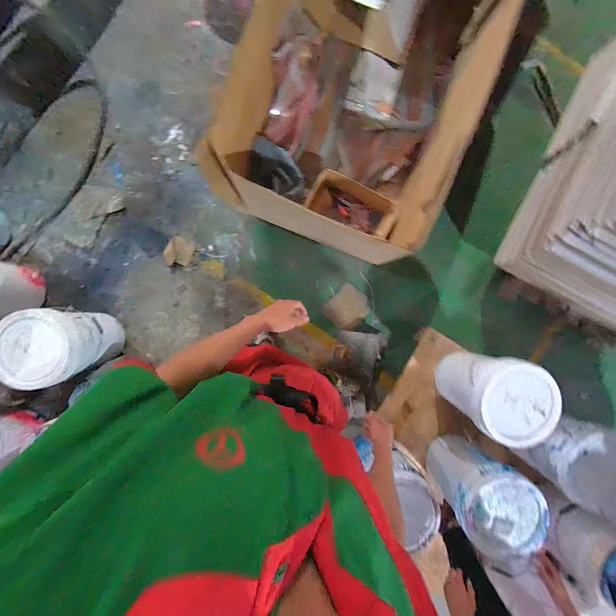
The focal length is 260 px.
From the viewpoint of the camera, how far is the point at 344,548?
212mm

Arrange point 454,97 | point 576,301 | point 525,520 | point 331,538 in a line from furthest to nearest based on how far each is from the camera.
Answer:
point 576,301, point 454,97, point 525,520, point 331,538

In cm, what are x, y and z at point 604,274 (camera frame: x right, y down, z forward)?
(118.8, -13.4, 104.7)

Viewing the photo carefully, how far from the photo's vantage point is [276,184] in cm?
129.6

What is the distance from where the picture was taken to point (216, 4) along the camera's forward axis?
1352 mm

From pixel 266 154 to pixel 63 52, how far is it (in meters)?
1.191

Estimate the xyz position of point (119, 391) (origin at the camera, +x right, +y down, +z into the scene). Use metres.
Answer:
(-0.188, 0.083, 0.262)

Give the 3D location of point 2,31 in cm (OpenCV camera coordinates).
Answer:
(-143.8, -129.9, 123.2)

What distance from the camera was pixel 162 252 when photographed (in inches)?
56.15

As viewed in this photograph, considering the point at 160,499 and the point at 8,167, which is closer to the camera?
the point at 160,499

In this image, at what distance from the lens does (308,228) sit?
1388 millimetres

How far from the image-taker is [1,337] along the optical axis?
1035mm

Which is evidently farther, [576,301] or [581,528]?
[576,301]

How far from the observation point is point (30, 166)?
54.17 inches

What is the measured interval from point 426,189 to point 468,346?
132.6 centimetres

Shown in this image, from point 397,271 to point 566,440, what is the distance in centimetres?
100.9

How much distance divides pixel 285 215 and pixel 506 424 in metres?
1.357

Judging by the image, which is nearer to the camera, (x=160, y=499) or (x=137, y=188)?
(x=160, y=499)

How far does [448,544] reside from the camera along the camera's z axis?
1.243 metres

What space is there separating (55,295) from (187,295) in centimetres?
68.5

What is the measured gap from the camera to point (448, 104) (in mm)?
1109

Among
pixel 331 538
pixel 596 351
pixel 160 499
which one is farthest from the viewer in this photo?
pixel 596 351

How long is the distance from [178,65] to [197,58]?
0.112 m
